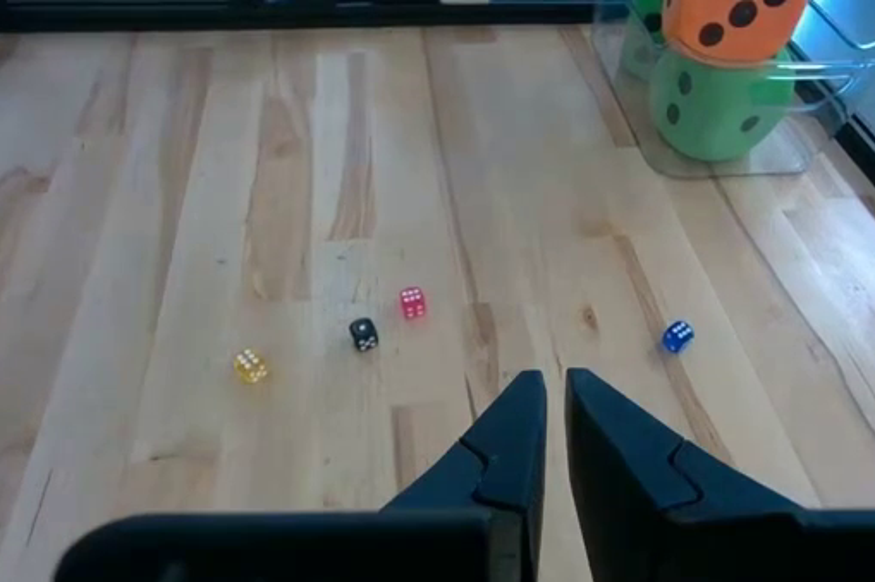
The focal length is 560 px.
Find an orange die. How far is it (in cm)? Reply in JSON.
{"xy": [731, 33], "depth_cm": 36.9}
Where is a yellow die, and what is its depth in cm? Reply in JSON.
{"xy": [250, 368], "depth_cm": 31.1}
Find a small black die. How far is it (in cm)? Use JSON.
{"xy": [365, 333], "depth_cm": 32.3}
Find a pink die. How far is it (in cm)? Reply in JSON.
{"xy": [409, 294], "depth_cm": 34.7}
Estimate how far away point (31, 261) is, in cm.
34.6
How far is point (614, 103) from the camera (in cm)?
50.3
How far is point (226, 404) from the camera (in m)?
0.30
